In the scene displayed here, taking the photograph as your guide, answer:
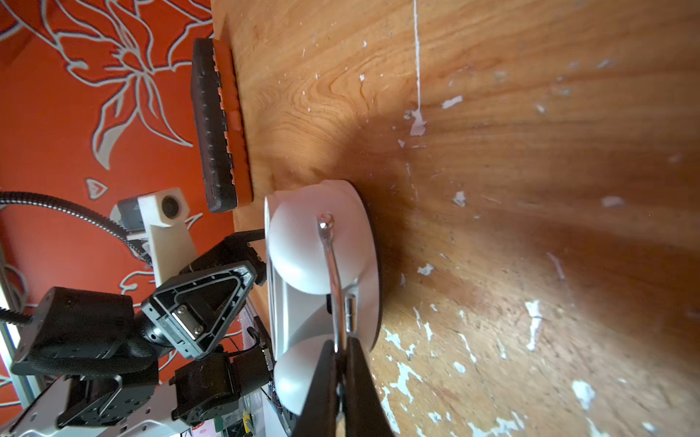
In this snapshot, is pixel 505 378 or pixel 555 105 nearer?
pixel 555 105

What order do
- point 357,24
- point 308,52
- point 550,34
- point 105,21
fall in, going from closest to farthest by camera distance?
point 550,34 → point 357,24 → point 308,52 → point 105,21

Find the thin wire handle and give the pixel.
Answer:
(332, 264)

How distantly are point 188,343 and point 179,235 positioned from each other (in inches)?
3.77

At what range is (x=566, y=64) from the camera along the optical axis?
82 mm

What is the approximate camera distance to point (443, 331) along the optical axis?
13.7cm

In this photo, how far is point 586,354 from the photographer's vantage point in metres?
0.088

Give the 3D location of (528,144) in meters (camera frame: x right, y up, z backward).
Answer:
(0.071, 0.024, -0.093)

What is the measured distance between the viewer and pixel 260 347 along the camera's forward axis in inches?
18.05

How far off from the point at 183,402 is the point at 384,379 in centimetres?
34.3

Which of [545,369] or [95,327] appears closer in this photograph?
[545,369]

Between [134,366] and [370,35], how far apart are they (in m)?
0.355

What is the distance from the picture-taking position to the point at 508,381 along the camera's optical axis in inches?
4.37

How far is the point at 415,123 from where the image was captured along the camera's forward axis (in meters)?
0.135

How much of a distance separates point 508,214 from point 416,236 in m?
0.050

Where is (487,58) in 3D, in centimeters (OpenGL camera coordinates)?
(6.0, 6.0, -10.1)

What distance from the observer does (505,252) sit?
0.345 ft

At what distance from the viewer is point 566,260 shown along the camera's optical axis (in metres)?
0.089
